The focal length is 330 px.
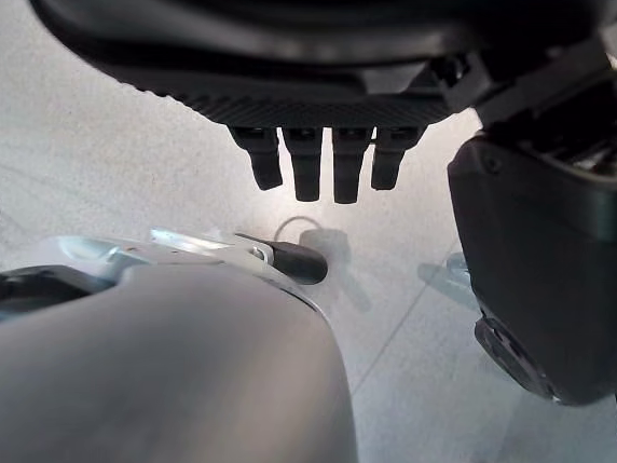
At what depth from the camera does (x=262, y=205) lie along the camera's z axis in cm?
61.8

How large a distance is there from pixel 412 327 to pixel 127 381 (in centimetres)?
54.5

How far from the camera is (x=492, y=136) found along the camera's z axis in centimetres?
5.6

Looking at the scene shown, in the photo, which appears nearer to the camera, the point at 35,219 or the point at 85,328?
the point at 85,328

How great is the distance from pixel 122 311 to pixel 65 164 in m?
0.660

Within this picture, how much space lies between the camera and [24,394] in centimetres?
8.3

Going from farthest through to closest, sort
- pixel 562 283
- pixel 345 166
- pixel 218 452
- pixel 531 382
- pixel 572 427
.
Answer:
pixel 572 427
pixel 345 166
pixel 218 452
pixel 531 382
pixel 562 283

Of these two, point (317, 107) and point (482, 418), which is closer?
point (317, 107)

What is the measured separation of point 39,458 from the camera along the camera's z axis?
0.250ft

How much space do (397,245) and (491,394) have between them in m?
0.324

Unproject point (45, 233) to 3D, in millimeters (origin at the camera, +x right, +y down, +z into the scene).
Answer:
(-472, 4, 636)

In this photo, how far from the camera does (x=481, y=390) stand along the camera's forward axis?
1.860 feet

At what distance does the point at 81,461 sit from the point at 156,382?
2.8 cm

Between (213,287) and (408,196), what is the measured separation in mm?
479

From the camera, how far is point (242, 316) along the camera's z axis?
157 millimetres

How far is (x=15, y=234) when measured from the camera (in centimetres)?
64.0

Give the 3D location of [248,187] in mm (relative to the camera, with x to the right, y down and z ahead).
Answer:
(-110, -83, 625)

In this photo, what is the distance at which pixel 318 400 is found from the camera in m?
0.157

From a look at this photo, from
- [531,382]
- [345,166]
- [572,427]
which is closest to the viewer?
[531,382]

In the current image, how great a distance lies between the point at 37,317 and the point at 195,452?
6.2 centimetres

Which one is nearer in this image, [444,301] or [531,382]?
[531,382]

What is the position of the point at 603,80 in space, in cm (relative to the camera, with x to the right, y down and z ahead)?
(4.2, -2.2, 4.4)

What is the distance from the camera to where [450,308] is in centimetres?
57.2
